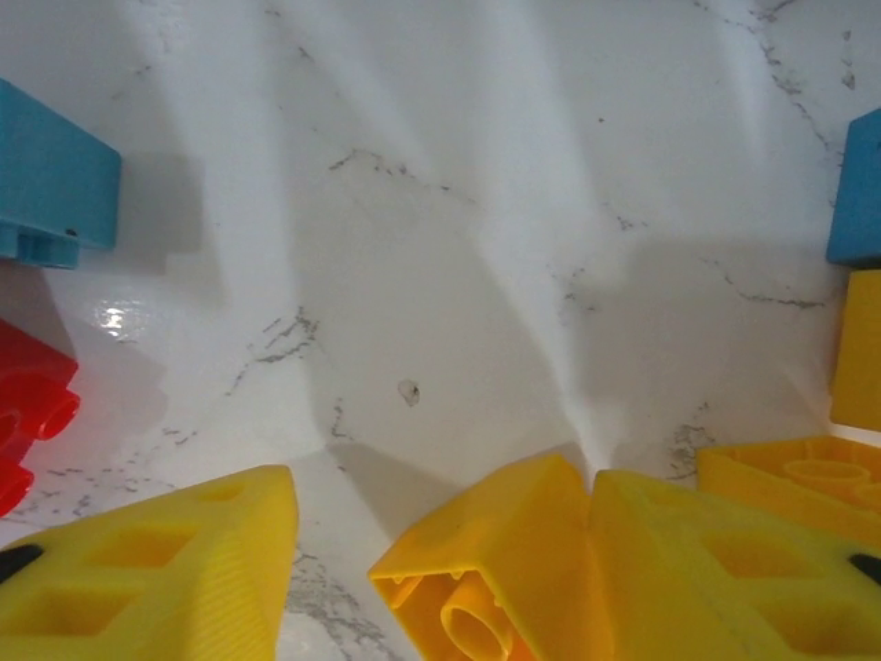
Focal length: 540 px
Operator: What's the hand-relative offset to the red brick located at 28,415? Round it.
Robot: 7cm to the left; 2cm up; 0cm forward
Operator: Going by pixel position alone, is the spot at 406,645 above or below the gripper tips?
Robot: Below
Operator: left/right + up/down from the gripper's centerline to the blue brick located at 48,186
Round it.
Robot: 6cm to the left; 5cm up
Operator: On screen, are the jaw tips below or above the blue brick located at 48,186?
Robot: Below
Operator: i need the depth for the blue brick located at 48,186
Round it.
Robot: Approx. 8cm
